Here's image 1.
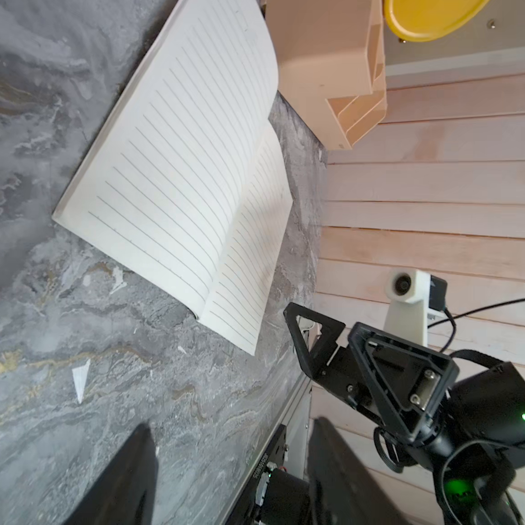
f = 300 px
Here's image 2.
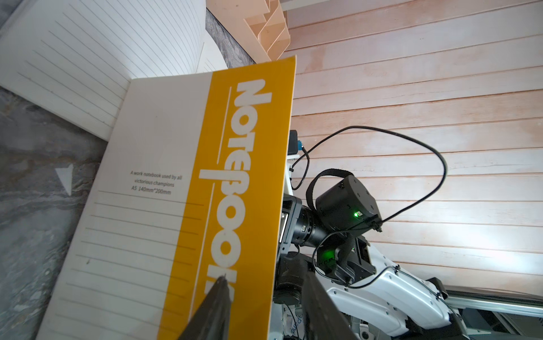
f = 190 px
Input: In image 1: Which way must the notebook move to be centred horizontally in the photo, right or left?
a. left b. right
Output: b.
